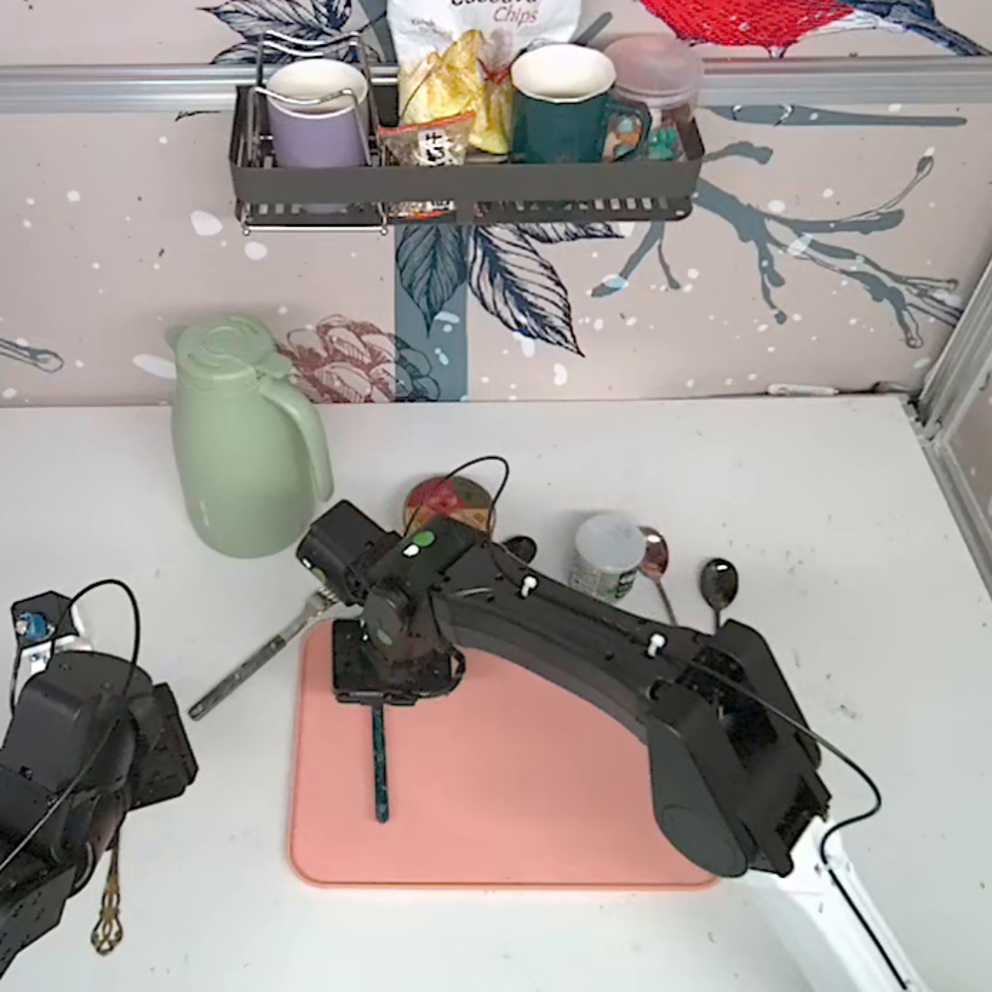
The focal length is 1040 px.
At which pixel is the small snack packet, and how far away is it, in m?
(446, 140), 0.859 m
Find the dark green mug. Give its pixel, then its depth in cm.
(567, 102), 80.9 cm
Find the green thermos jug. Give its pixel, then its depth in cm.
(249, 437), 96.7 cm
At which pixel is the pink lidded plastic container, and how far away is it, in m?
(667, 73), 0.861 m
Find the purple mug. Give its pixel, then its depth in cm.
(316, 106), 80.5 cm
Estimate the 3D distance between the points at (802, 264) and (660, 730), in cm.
78.6
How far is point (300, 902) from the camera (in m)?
0.872
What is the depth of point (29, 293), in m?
1.143
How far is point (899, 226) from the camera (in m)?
1.121
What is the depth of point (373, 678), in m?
0.862
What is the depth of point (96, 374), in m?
1.225
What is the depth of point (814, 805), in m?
0.624
